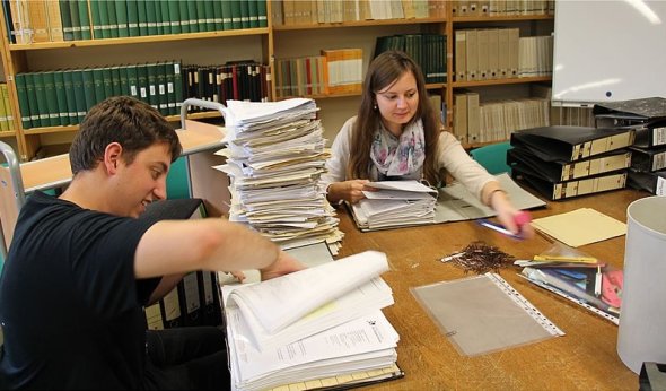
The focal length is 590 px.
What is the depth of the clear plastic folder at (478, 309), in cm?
125.6
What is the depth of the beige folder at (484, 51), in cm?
374.3
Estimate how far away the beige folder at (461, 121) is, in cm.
381.8
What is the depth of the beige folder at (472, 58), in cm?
371.5
